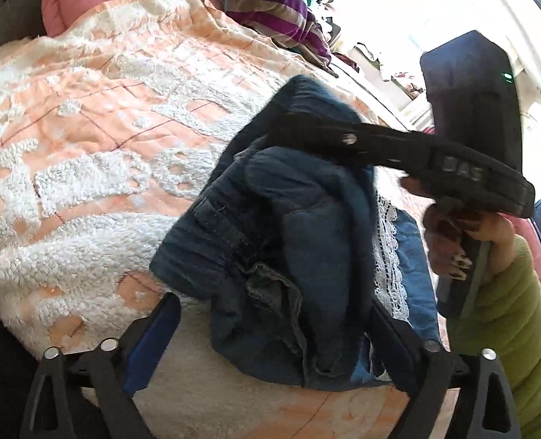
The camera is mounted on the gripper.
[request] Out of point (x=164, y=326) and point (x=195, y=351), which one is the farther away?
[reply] point (x=195, y=351)
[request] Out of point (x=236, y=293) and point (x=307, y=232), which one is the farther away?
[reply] point (x=236, y=293)
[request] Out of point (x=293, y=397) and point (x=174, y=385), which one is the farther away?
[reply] point (x=293, y=397)
